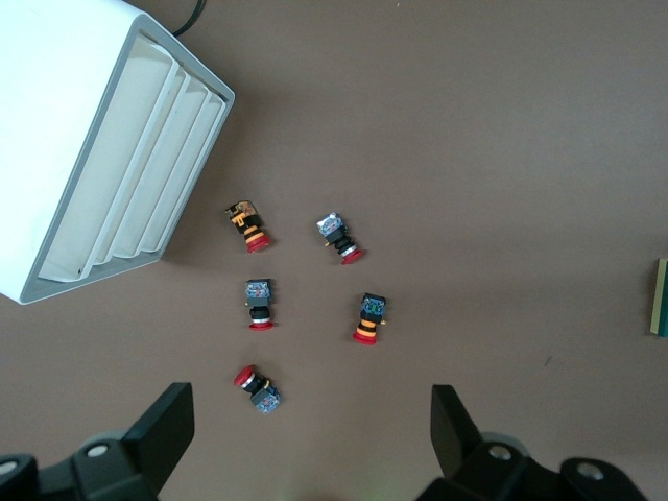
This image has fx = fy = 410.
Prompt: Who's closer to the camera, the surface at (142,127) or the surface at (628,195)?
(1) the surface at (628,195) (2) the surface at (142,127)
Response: 2

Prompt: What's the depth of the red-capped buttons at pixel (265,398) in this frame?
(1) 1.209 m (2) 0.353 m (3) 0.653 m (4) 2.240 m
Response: 3

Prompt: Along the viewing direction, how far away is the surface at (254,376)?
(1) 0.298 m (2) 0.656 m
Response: 2

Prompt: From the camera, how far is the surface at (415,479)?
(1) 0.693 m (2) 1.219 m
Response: 1

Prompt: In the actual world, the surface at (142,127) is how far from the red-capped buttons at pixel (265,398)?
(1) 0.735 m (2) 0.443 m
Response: 2

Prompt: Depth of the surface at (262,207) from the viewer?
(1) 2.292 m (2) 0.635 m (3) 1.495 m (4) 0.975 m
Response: 2

